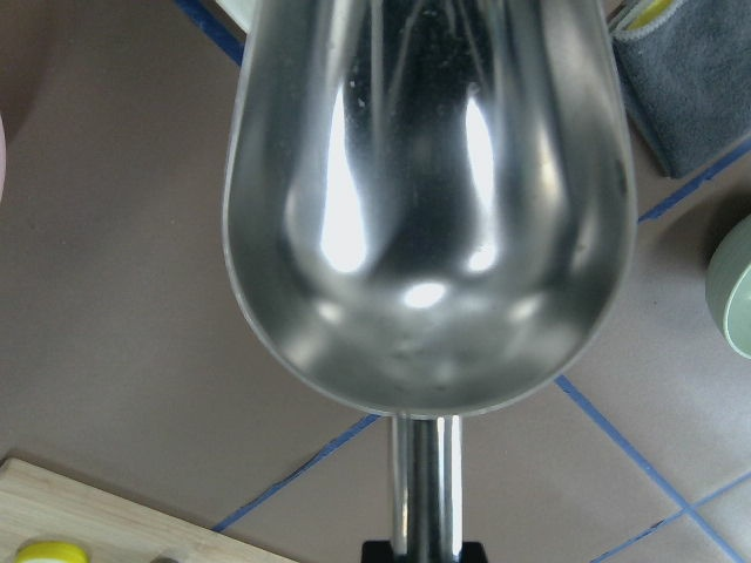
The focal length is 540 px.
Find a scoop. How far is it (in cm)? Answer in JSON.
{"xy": [428, 192], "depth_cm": 12.4}
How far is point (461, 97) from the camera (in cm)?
12.3
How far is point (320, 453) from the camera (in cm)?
48.0
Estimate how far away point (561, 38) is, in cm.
14.3
